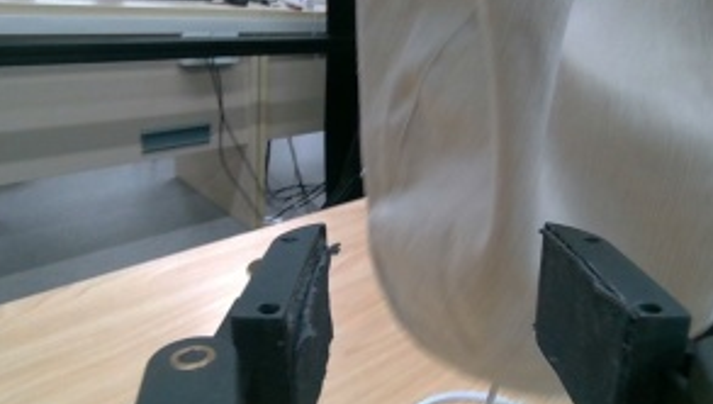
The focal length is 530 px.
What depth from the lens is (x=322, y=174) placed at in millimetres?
2081

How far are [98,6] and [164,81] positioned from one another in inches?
9.94

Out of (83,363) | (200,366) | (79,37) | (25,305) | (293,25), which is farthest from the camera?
(293,25)

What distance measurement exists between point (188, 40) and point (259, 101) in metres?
0.52

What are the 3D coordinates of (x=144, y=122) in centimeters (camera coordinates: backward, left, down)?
(-151.4, 58.8, -21.8)

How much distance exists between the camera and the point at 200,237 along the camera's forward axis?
1788 mm

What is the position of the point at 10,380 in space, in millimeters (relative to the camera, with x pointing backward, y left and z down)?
(-408, 266, 138)

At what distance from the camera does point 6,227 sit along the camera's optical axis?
172.2cm

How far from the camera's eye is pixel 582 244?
0.09m

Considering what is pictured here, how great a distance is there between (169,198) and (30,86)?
0.79 meters

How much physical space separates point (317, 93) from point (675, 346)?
1.83 m

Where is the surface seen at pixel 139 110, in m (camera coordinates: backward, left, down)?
(-1.492, 0.592, -0.248)

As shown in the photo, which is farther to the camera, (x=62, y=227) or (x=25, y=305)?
(x=62, y=227)

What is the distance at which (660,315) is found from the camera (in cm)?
6.8

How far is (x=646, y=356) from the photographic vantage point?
0.07m

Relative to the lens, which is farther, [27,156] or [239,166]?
[239,166]

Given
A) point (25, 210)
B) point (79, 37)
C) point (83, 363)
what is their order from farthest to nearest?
point (25, 210), point (79, 37), point (83, 363)

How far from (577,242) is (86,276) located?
5.443 feet

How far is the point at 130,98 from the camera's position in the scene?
4.806 ft

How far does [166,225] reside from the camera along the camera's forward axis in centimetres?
184.7

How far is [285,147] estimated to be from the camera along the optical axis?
6.613 ft

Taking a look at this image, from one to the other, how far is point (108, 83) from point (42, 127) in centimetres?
19.3

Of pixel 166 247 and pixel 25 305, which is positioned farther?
pixel 166 247
